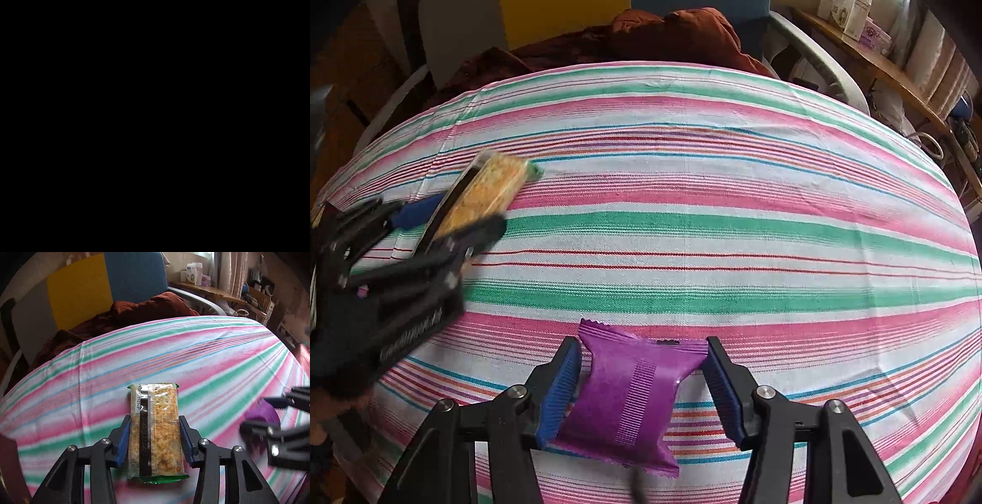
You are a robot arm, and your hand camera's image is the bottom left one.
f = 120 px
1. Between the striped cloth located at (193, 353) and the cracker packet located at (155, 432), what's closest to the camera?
cracker packet
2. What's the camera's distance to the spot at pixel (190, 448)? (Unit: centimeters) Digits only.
7.0
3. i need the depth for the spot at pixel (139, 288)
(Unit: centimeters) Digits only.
52.7
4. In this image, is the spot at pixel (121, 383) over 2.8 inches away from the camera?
Yes
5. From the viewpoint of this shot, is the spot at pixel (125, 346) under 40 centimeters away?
Yes
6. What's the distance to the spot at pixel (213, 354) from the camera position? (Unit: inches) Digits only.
7.3
